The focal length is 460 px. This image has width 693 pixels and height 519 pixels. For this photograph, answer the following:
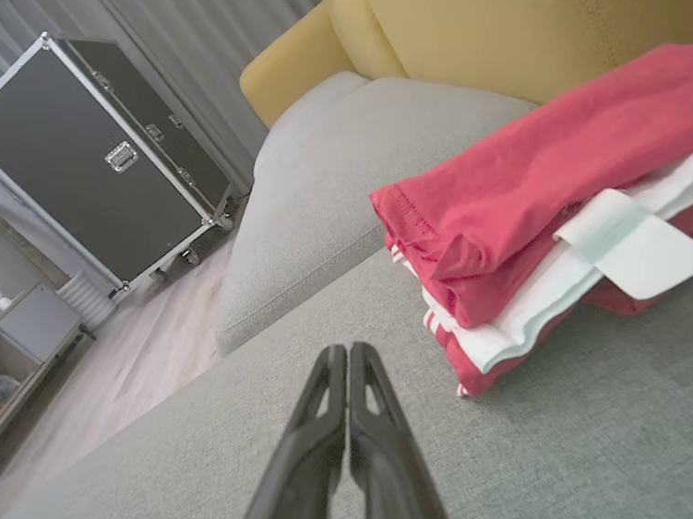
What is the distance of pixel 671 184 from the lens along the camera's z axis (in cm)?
16.9

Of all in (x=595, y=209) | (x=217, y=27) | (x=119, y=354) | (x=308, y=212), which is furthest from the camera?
(x=217, y=27)

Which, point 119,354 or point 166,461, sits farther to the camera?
point 119,354

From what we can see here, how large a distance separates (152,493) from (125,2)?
141.23 inches

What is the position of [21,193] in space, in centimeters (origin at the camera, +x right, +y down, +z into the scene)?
(-171.1, -34.9, 242.7)

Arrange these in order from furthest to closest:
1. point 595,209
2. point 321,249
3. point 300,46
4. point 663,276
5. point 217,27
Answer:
point 217,27
point 300,46
point 321,249
point 595,209
point 663,276

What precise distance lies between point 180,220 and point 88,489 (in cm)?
233.4

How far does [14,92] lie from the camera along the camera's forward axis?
2.258 metres

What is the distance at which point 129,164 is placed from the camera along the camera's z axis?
2430 mm

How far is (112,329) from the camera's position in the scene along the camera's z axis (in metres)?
2.778

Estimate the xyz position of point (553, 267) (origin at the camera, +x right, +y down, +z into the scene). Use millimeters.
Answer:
(83, 4, 184)

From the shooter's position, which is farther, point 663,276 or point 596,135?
point 596,135

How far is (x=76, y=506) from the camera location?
356 millimetres

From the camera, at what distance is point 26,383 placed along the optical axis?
226.3 centimetres

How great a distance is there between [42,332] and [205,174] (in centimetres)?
132.6

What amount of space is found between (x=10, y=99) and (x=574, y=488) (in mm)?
2844

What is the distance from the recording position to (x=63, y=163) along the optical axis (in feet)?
7.856

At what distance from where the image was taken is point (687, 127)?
0.180 m

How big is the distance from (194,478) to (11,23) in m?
3.880

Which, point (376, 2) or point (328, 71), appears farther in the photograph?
point (328, 71)

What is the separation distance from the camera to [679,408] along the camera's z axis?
14.9 cm

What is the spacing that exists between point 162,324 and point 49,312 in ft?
3.201

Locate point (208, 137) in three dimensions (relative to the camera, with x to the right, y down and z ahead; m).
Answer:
(-1.006, -0.874, 3.450)
